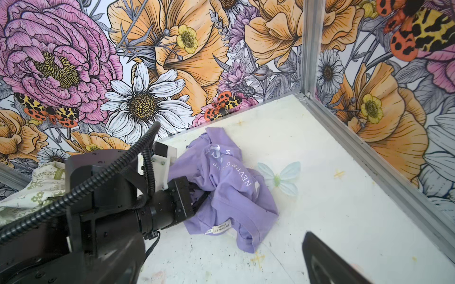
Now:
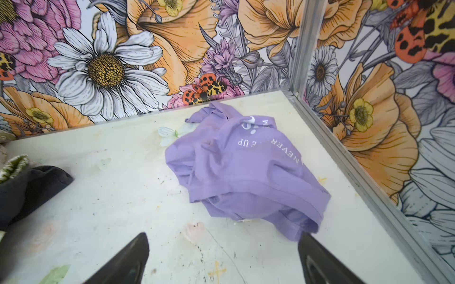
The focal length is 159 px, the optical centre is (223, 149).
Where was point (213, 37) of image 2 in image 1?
[226, 62]
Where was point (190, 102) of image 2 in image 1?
[211, 118]
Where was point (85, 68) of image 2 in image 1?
[127, 107]
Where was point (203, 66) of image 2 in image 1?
[219, 86]
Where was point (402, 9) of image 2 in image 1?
[391, 16]
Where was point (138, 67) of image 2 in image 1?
[166, 98]
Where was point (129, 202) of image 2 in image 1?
hidden
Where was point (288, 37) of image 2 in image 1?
[293, 47]
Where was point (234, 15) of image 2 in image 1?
[242, 41]
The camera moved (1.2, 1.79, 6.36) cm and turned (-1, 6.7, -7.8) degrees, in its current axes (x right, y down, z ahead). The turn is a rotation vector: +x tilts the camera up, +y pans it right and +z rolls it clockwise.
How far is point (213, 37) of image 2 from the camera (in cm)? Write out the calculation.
Match in image 1: (226, 62)
Lens distortion: small, but non-square pixels can throw off triangulation
Depth by eye ≈ 43.1 cm
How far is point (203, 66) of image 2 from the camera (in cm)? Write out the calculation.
Match in image 1: (219, 86)
Lens distortion: small
Corrected for the turn = (219, 86) rotated by (1, -6.7, 7.8) degrees = (209, 81)
Shift in y = 81 - 66 = 15 px
Pixels from centre = 81 - 149 = -68 px
Depth = (focal length × move down - pixels from centre × move ahead) / shift = (159 × 1.79 - (-68) × 6.36) / 15 = (284.61 - (-432.48)) / 15 = 717.09 / 15 = 47.8 cm
